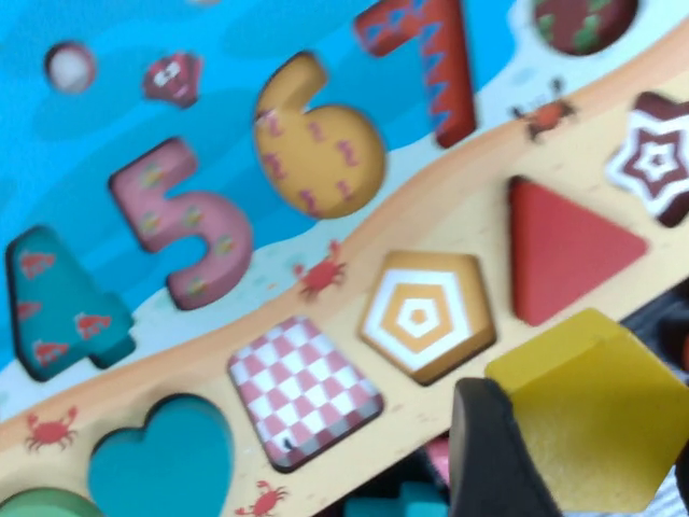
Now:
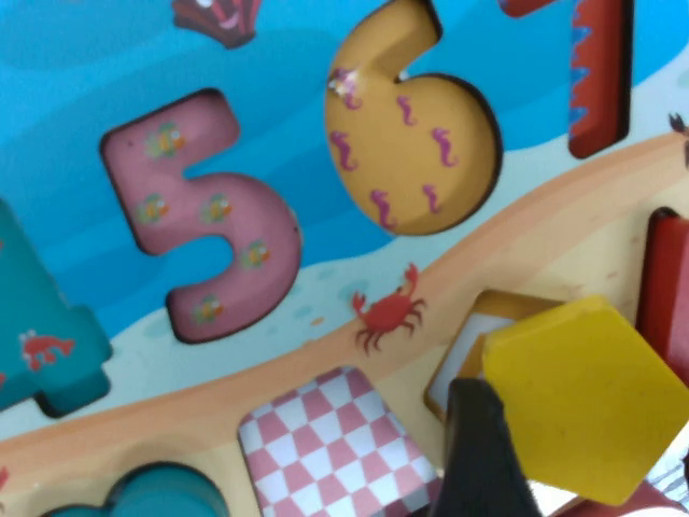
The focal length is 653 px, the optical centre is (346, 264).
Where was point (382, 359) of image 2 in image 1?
[322, 308]
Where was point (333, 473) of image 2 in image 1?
[303, 394]
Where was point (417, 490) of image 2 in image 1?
[367, 402]
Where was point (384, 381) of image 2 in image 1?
[327, 324]
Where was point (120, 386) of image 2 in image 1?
[142, 343]
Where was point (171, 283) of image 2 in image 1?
[167, 270]
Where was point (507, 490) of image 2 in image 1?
on the gripper
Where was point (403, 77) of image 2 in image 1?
[306, 109]
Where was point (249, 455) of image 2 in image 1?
[240, 385]
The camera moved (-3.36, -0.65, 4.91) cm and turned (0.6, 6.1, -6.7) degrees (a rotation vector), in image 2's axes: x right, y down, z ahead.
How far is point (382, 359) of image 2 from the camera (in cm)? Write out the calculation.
Match in image 1: (322, 308)
Lens distortion: small
Corrected for the turn = (322, 308) rotated by (-0.6, -6.1, 6.7) degrees = (247, 308)
Disparity in x = 247 - 382 = -135 px
Pixels from centre = 247 - 346 = -99 px
Depth = (focal length * move right - pixels from centre * move ahead) / disparity = (653 * (-3.36) - (-99) * 4.91) / (-135) = (-2194.08 - (-486.09)) / (-135) = -1707.99 / (-135) = 12.7 cm
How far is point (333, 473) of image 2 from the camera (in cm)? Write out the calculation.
Match in image 1: (303, 394)
Lens distortion: small
Corrected for the turn = (303, 394) rotated by (-0.6, -6.1, 6.7) degrees = (217, 393)
Disparity in x = 217 - 333 = -116 px
Pixels from centre = 217 - 346 = -129 px
Depth = (focal length * move right - pixels from centre * move ahead) / disparity = (653 * (-3.36) - (-129) * 4.91) / (-116) = (-2194.08 - (-633.39)) / (-116) = -1560.69 / (-116) = 13.5 cm
